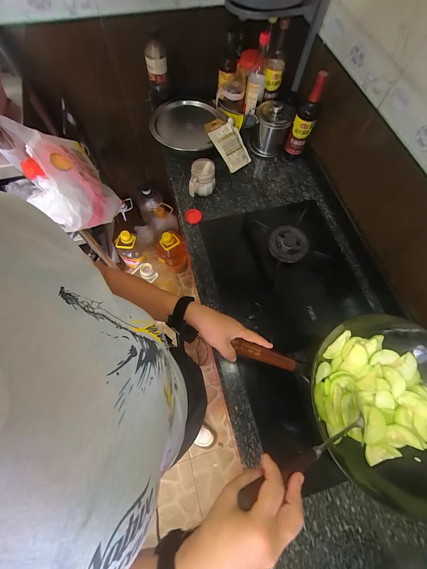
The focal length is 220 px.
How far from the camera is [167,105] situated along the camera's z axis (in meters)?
0.827

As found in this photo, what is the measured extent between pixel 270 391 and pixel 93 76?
4.601 feet

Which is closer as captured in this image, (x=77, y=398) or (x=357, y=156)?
(x=77, y=398)

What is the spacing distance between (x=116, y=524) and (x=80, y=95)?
146.0cm

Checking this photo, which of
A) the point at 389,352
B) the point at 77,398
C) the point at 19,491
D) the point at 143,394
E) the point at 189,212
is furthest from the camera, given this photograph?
the point at 189,212

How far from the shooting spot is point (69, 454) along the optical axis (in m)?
0.156

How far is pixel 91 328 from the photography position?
21.1 centimetres

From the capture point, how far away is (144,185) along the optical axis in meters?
1.460

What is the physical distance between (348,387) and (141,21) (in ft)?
3.774

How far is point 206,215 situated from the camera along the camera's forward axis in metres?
0.800

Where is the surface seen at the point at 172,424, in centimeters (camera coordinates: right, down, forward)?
(-5.5, 18.7, 29.7)

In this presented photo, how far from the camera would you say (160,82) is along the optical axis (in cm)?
80.4

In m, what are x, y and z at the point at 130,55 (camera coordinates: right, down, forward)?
(-0.291, -0.802, 0.778)

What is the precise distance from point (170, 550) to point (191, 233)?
705mm

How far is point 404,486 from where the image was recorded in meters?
0.384

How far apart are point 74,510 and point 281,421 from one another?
65.3 centimetres

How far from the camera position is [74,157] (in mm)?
679

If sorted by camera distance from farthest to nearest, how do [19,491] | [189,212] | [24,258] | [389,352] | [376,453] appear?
1. [189,212]
2. [389,352]
3. [376,453]
4. [24,258]
5. [19,491]

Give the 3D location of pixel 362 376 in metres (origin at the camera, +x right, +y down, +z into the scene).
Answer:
(0.349, 0.217, 0.524)

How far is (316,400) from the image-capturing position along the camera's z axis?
1.581 feet

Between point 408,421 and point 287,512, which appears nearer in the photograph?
point 287,512

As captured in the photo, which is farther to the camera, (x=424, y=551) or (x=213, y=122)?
(x=213, y=122)

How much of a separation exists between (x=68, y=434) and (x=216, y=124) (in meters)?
0.956
